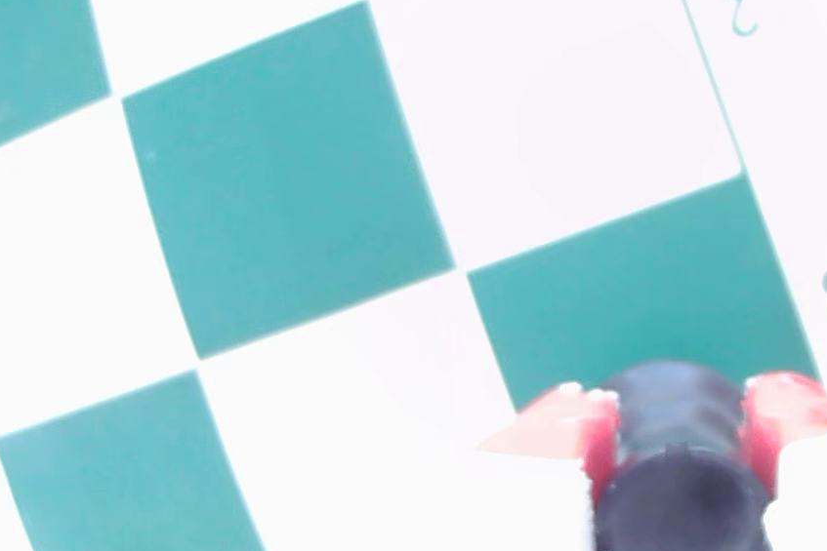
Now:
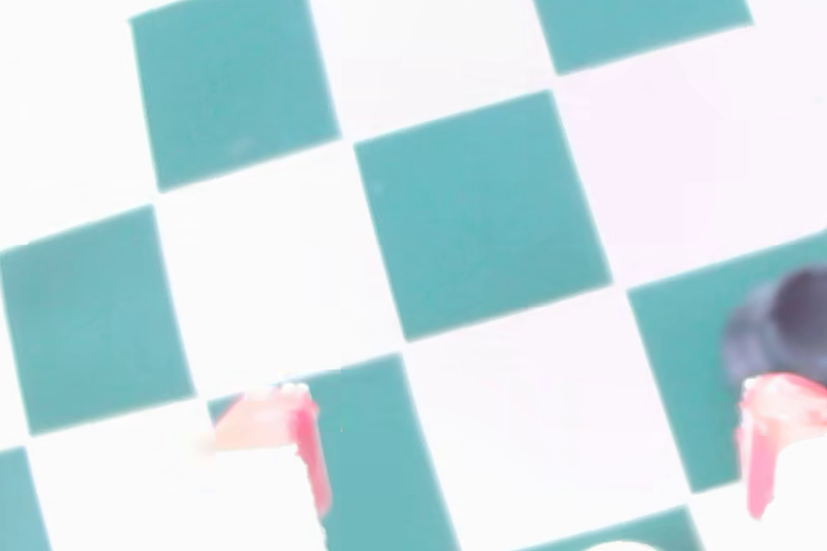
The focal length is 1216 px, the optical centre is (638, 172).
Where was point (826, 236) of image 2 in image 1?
[741, 184]
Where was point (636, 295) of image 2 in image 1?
[482, 278]
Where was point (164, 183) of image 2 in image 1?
out of view
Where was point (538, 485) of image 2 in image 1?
[386, 529]
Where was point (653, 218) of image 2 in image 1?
[502, 173]
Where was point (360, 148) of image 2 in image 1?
[131, 104]
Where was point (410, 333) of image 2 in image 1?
[203, 346]
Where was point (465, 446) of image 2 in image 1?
[292, 483]
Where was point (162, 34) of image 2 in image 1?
out of view
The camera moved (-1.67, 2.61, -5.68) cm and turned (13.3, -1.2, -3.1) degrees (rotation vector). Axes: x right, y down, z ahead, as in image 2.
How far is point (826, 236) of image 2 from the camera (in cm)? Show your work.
Match in image 1: (741, 184)
Lens distortion: small
Without the rotation = (741, 184) rotated by (-13.3, 1.2, 3.1) degrees = (762, 479)
Shift in y = 479 - 236 = 243 px
Pixels from centre = 479 - 172 = 307 px
Depth = (focal length * move down - pixels from centre * move ahead) / shift = (1216 * 2.61 - 307 * (-5.68)) / 243 = (3173.76 - (-1743.76)) / 243 = 4917.52 / 243 = 20.2 cm
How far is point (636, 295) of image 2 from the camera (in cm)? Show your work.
Match in image 1: (482, 278)
Lens distortion: small
Without the rotation = (482, 278) rotated by (-13.3, 1.2, 3.1) degrees = (487, 564)
Shift in y = 564 - 295 = 269 px
Pixels from centre = 564 - 172 = 392 px
Depth = (focal length * move down - pixels from centre * move ahead) / shift = (1216 * 2.61 - 392 * (-5.68)) / 269 = (3173.76 - (-2226.56)) / 269 = 5400.32 / 269 = 20.1 cm
